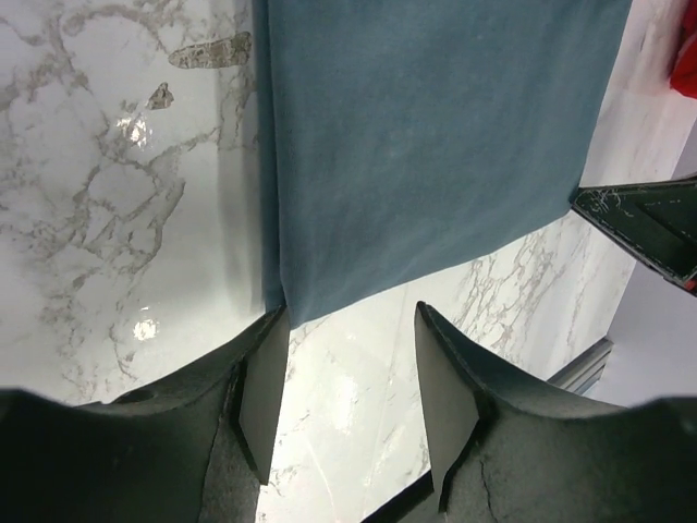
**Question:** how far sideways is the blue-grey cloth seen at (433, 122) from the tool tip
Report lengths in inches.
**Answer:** right: 1.4 inches

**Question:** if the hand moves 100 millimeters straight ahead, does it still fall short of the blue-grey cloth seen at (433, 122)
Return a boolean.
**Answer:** false

